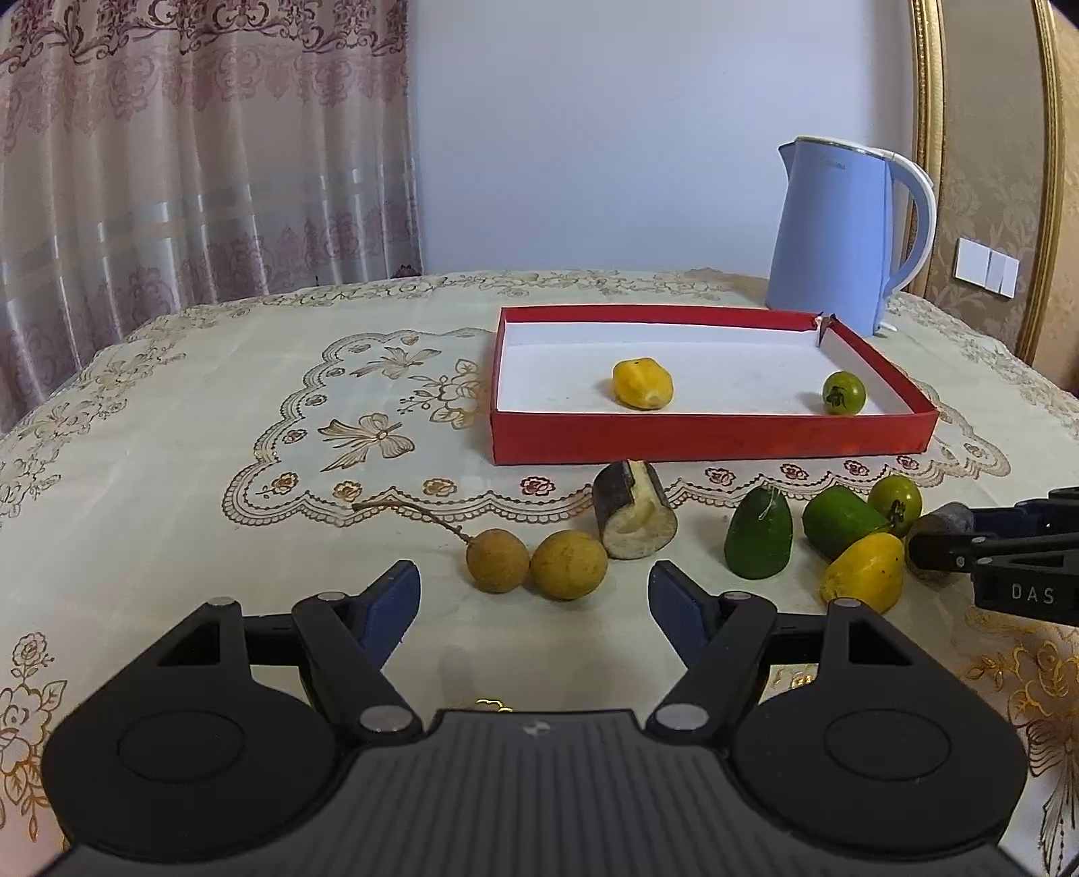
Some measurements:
### Does the round yellowish fruit located at column 571, row 558 fail to be farther from the lens than the blue kettle?
Yes

### Turning the picture 90 degrees clockwise into portrait, which half would hold the blue kettle, the bottom or top?
Bottom

### Along the image's horizontal, which way should someone push the blue kettle to move it toward the round yellowish fruit located at column 571, row 558, right or left?
Left

### If the robot turns its camera a little to the left, does the red box located at column 747, row 370 move toward the middle of the view?
No

### Assuming the yellow fruit located at column 642, row 382 and the round yellowish fruit located at column 571, row 558 were identical in real size, which would cover fewer pixels, the round yellowish fruit located at column 571, row 558 or the yellow fruit located at column 642, row 382?
The yellow fruit

